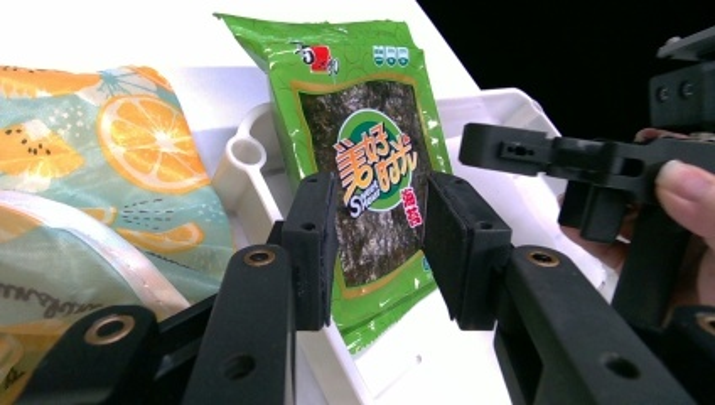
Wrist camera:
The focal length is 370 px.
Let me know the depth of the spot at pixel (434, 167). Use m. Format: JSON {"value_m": 0.209}
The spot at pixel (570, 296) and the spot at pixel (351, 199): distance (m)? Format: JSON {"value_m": 0.115}
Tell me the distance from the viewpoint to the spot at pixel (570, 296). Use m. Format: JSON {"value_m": 0.062}
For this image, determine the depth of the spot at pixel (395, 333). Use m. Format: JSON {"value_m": 0.185}
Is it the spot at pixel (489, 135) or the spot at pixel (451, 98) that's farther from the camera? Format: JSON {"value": "spot at pixel (451, 98)"}
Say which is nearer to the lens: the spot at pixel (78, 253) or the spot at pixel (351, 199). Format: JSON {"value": "spot at pixel (78, 253)"}
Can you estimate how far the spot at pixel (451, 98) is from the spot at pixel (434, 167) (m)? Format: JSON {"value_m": 0.089}
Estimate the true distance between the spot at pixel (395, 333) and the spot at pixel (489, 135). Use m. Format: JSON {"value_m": 0.113}
